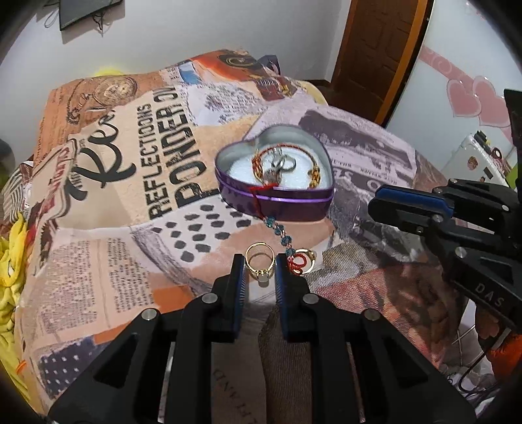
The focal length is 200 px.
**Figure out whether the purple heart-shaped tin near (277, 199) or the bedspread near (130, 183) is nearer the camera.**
The purple heart-shaped tin

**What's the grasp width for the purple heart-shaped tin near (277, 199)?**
Approx. 0.094 metres

